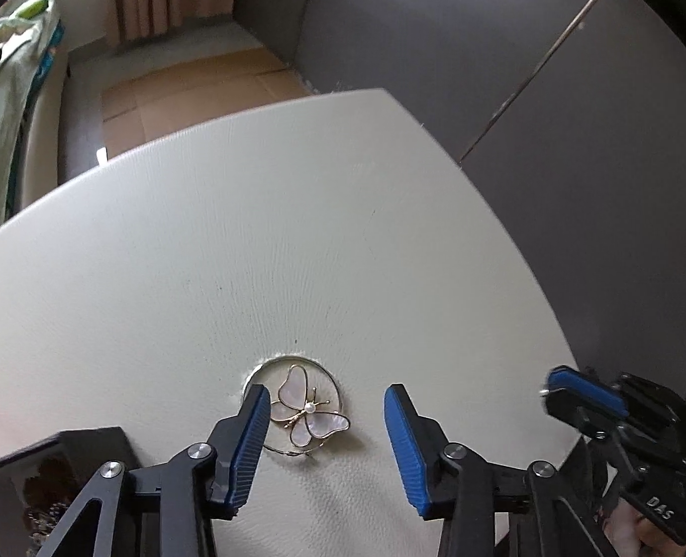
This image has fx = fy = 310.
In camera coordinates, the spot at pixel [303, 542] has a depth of 112 mm.
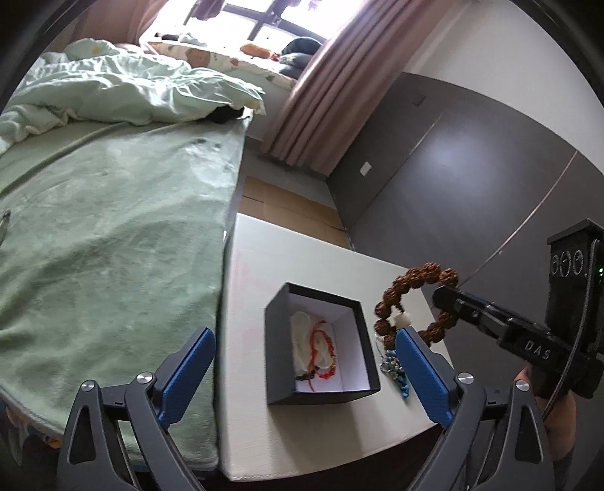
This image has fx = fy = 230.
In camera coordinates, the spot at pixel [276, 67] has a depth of 1304 mm.
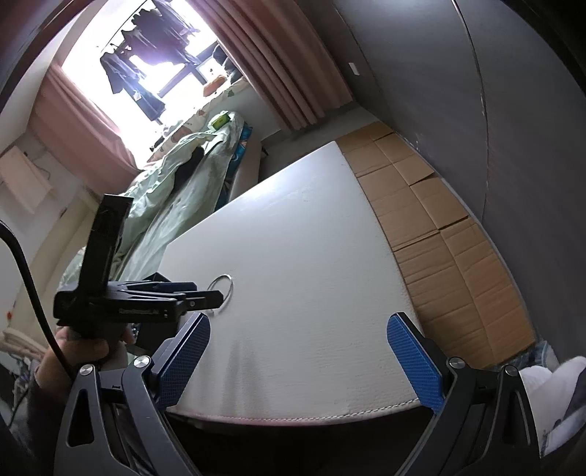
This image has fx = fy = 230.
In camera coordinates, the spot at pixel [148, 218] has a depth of 749 mm.
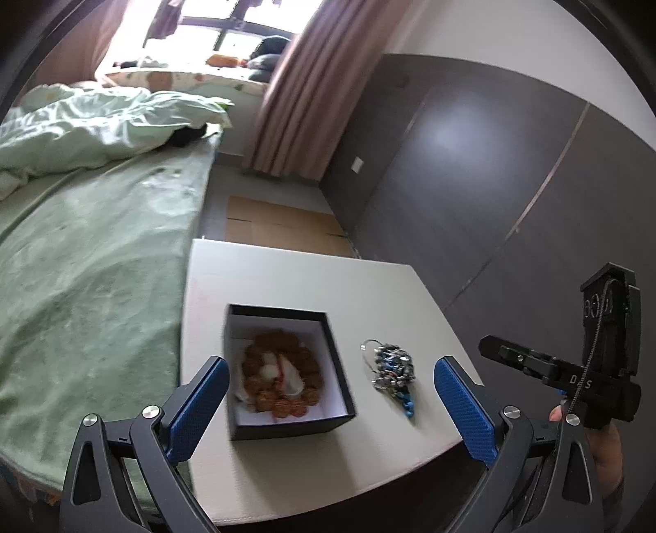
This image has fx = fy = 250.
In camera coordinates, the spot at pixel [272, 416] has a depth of 214 mm.
